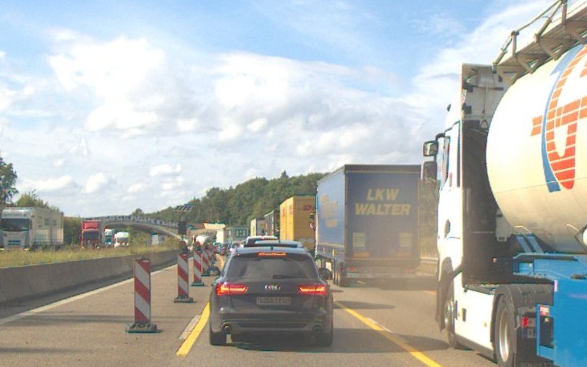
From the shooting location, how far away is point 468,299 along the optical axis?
1615cm

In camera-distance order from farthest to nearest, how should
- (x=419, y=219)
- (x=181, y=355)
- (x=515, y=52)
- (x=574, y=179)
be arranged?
(x=419, y=219) → (x=181, y=355) → (x=515, y=52) → (x=574, y=179)

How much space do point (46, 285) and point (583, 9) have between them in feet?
81.7

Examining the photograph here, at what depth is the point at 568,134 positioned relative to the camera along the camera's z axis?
11.1 m

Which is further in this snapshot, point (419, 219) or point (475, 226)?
point (419, 219)

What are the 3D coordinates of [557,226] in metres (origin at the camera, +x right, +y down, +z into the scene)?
(2.87, 0.44, 12.82)

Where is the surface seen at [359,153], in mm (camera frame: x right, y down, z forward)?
(2210, -948, 39428)

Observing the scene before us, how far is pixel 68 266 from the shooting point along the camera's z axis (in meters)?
38.8

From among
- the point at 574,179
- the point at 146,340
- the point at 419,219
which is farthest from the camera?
the point at 419,219

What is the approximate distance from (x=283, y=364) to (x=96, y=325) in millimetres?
7207

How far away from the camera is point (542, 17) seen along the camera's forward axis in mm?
12498

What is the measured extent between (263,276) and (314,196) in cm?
4975

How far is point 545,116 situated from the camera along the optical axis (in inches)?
474

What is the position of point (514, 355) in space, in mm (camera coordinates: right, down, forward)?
(2568, 1906, 13612)

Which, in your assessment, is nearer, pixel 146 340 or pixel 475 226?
pixel 475 226

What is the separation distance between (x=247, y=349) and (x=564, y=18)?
726 centimetres

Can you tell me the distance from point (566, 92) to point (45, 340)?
31.6ft

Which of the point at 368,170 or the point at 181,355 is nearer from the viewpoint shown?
the point at 181,355

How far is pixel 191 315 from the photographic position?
24278 mm

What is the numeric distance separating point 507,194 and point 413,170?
2525 centimetres

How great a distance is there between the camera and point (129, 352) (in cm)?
1623

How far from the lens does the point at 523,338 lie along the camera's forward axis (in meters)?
13.0

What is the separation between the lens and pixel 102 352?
16056 mm
